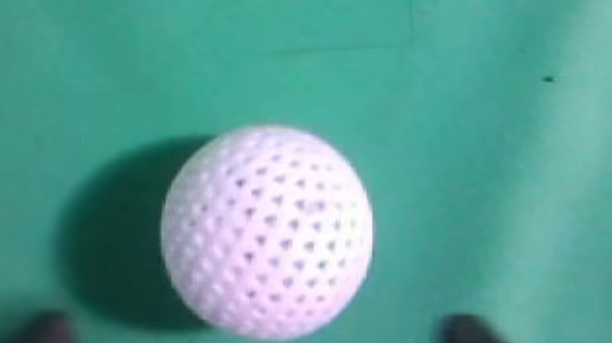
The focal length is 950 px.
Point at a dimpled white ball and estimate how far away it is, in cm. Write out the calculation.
Pixel: (266, 221)
Endpoints: (267, 127), (267, 340)
Apparent size = 340 - 127 = 213 px
Actual size ≈ 3.7 cm
Distance from the camera = focal length × actual size / apparent size = 950 × 3.7 / 213 = 16.5 cm
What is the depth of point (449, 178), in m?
0.207
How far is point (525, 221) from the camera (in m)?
0.207
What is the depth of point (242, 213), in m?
0.160
